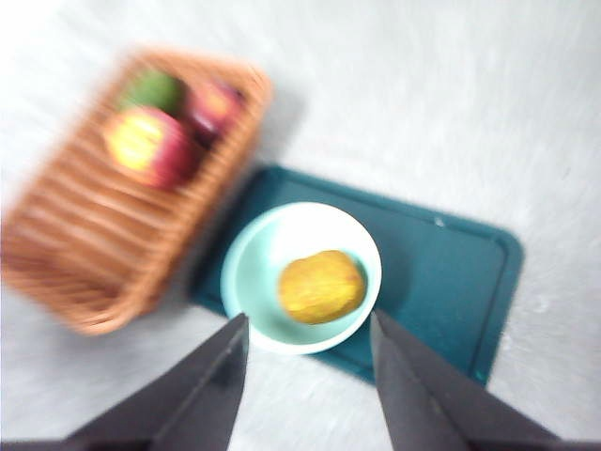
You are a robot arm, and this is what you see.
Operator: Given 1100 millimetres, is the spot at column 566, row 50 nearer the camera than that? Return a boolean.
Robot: true
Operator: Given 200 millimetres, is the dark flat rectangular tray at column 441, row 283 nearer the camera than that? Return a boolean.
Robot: false
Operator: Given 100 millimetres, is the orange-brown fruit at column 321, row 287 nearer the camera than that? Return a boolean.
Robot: false
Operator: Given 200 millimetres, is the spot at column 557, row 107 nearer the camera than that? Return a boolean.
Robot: false
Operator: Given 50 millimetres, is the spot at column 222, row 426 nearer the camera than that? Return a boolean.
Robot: false
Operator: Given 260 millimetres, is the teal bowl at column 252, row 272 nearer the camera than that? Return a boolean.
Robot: false
